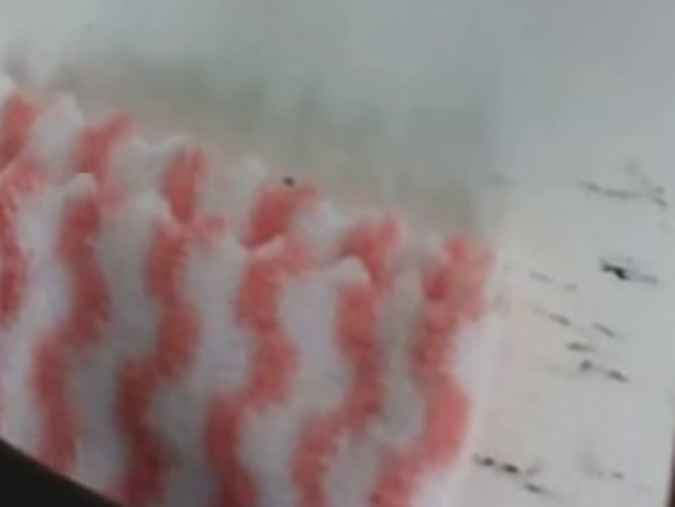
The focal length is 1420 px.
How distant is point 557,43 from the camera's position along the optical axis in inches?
8.05

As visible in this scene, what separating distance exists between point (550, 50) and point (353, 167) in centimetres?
3.3

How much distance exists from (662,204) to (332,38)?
53mm

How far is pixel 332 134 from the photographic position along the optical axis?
0.698ft

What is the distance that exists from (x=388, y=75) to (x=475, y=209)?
2.3 cm

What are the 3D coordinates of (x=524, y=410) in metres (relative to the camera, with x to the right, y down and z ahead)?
(0.027, 0.023, 0.212)

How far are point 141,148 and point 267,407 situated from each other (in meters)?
0.044

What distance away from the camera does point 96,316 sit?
21.1 centimetres

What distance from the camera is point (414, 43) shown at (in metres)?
0.209

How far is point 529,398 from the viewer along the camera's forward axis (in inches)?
8.32

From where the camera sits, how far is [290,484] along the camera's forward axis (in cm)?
19.8

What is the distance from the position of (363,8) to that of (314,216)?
32 mm

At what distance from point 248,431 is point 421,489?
0.026m

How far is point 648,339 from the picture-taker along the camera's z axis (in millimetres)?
207

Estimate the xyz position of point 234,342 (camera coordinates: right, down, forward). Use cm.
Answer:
(-1.5, 1.3, 20.3)

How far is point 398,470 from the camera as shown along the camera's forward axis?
194 millimetres

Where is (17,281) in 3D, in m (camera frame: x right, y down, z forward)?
(-0.049, 0.004, 0.214)

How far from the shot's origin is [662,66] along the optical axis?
0.661 ft
